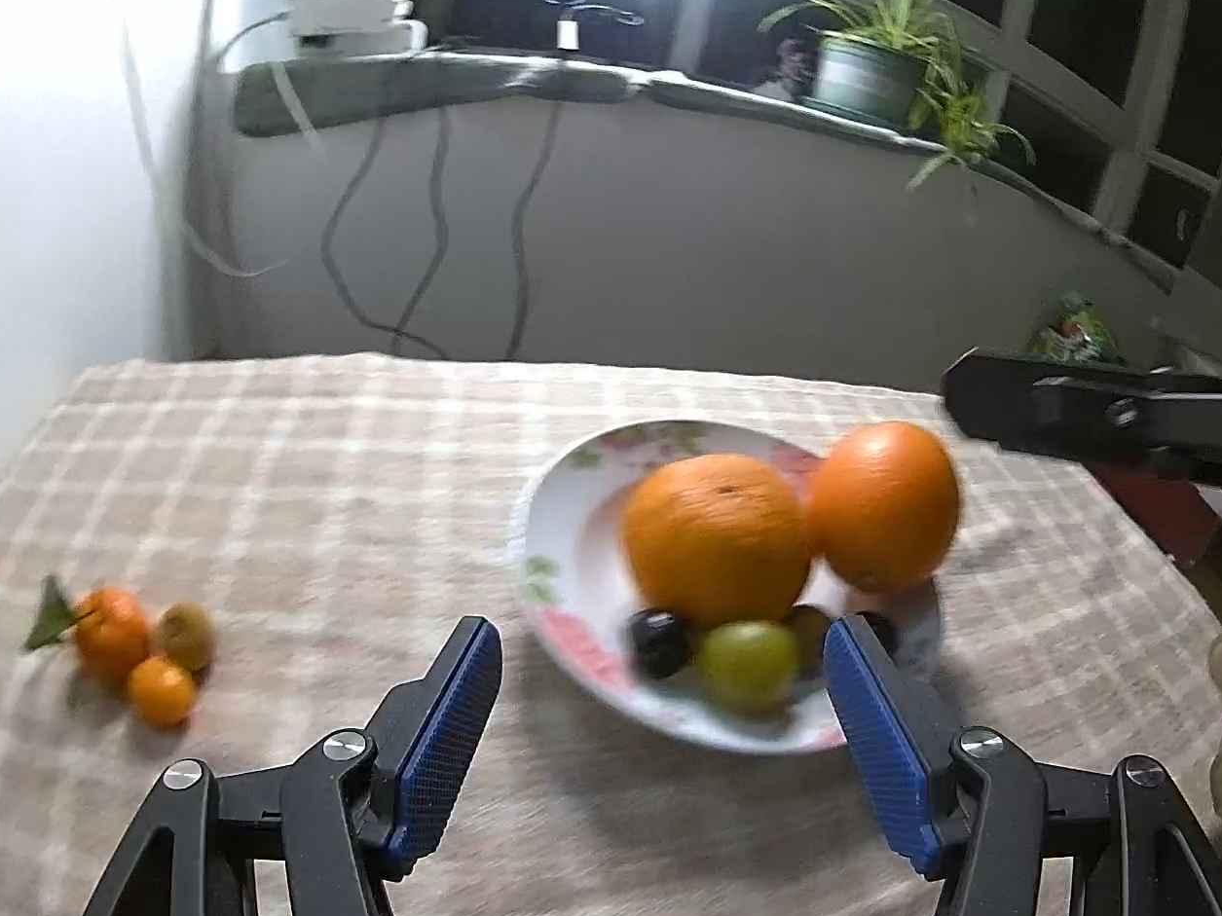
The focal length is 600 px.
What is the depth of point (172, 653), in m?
0.16
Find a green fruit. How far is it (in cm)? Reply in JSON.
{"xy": [748, 664], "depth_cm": 18.2}
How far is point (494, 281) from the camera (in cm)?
61.2
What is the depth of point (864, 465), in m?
0.22
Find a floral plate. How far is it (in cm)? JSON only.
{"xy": [574, 580], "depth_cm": 22.7}
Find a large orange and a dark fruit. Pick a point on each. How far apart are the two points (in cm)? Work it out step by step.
Large orange: pixel (715, 536), depth ≈ 20.0 cm
Dark fruit: pixel (661, 638), depth ≈ 19.4 cm
Gap in the image plane ≈ 3.8 cm
Depth gap = 20.0 - 19.4 = 0.6 cm
Distance = sqrt(gap in the image plane^2 + depth gap^2) = sqrt(3.8^2 + 0.6^2) = 3.8 cm
